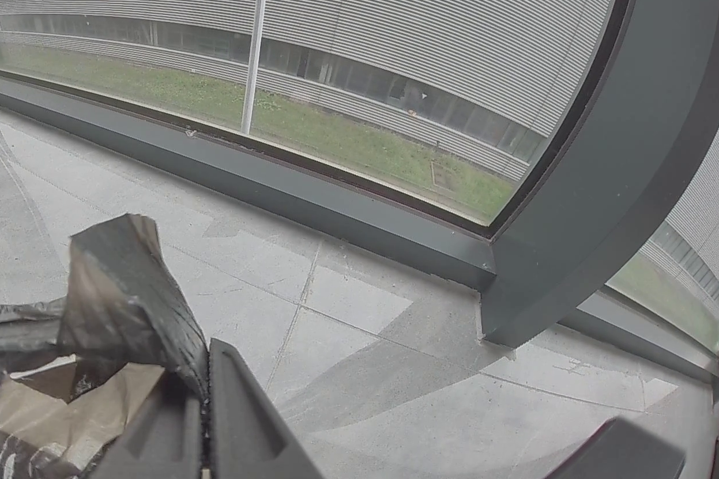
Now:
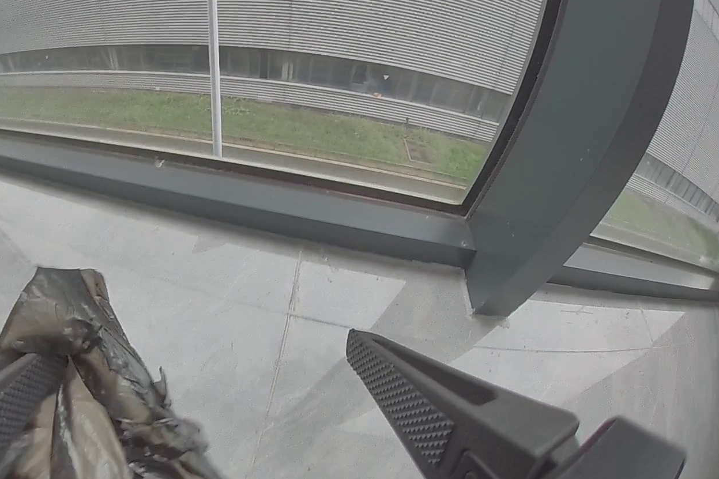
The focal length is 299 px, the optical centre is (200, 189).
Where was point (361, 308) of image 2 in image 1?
[372, 312]
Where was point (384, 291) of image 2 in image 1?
[398, 299]
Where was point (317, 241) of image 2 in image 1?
[339, 237]
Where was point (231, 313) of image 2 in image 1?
[241, 293]
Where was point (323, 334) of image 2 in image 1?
[330, 331]
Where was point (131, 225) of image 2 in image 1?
[153, 189]
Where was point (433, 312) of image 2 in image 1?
[444, 329]
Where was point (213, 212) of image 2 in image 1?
[238, 189]
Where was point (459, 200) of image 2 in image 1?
[487, 222]
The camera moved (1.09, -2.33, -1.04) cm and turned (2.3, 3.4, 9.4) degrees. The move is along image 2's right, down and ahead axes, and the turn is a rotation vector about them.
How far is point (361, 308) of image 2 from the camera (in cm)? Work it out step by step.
Match in image 1: (372, 312)
Lens distortion: too large to triangulate
Estimated depth: about 32.5 cm
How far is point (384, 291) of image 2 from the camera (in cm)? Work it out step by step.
Match in image 1: (398, 299)
Lens distortion: too large to triangulate
Estimated depth: about 33.6 cm
